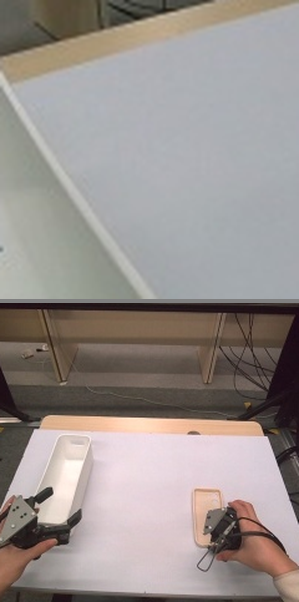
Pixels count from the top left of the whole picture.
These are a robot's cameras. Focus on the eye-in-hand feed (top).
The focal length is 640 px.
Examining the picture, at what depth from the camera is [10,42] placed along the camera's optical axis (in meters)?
2.18

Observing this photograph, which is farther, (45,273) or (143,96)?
(143,96)

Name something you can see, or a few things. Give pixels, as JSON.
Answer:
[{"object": "bin", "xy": [84, 270]}]

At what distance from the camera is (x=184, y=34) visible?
1.837 feet

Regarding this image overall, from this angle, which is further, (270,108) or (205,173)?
(270,108)

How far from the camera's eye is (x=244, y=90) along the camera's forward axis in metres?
0.42

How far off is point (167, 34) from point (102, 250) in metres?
0.41

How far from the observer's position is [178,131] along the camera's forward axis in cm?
38.8

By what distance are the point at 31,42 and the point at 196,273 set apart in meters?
1.97

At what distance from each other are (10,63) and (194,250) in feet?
0.95

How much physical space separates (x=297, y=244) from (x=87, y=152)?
13.8 cm

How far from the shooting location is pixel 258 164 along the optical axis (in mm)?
353

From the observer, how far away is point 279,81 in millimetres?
432

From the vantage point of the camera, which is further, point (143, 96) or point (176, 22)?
point (176, 22)

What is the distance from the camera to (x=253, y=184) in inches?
13.23

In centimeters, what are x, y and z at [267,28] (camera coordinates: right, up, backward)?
(9.8, 10.0, -51.4)

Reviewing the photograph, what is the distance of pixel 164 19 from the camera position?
596 mm

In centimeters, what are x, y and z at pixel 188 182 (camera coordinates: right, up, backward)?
(2.1, -1.7, -34.4)
